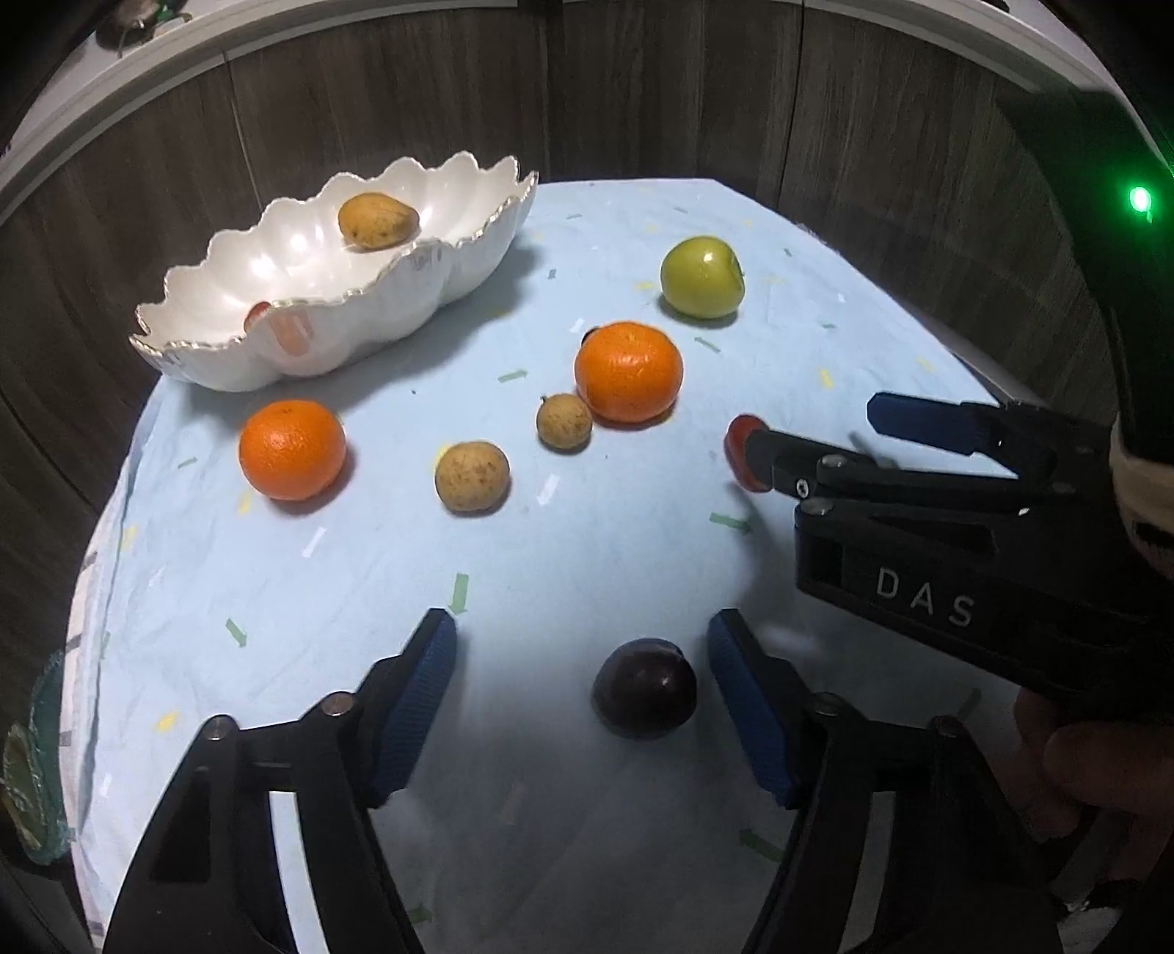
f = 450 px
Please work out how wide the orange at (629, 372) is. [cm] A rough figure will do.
I'd put it at 4 centimeters.
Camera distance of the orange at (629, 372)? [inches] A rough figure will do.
Somewhere near 7 inches.
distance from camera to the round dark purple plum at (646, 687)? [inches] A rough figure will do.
The depth is 4 inches.
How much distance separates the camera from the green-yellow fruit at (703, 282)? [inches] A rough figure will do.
8 inches or so.
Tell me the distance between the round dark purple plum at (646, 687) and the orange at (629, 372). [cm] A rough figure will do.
Around 11 centimeters, point to point.
